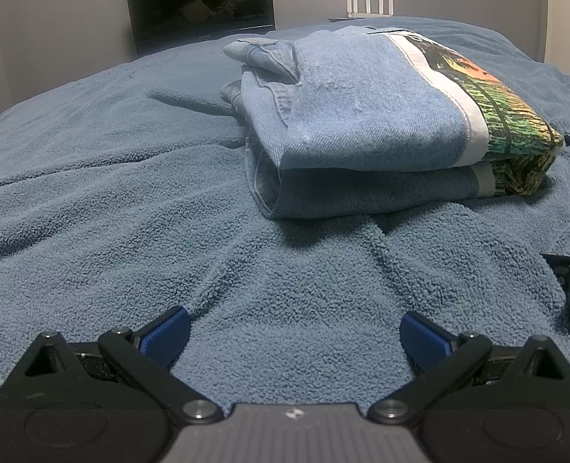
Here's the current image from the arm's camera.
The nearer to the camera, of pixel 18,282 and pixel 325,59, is pixel 18,282.
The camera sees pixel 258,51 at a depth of 27 cm.
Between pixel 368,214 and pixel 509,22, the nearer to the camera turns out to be pixel 368,214.
